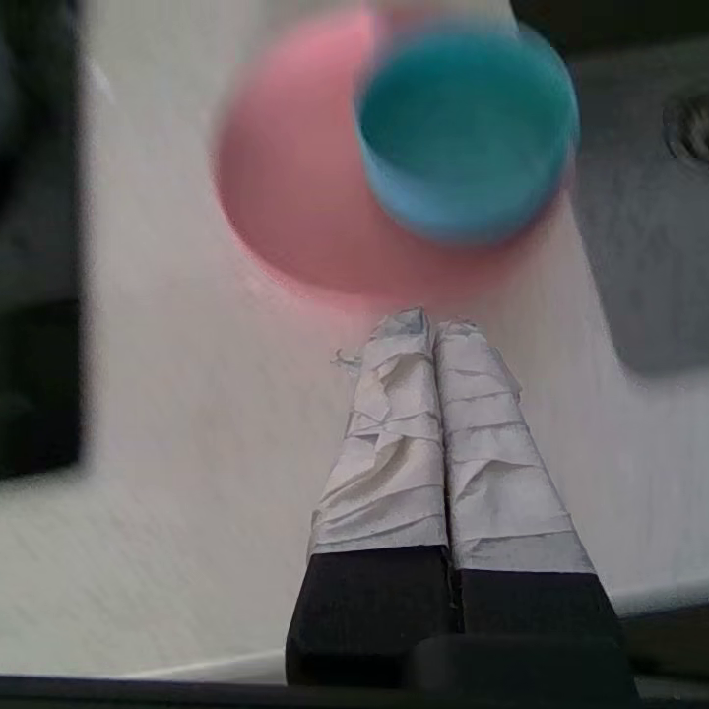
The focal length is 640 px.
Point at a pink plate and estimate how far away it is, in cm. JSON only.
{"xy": [315, 229], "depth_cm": 39.6}
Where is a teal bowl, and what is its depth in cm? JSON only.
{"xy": [468, 111], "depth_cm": 36.8}
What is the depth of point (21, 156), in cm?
44.4
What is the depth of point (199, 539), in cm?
34.1
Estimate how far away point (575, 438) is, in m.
0.341
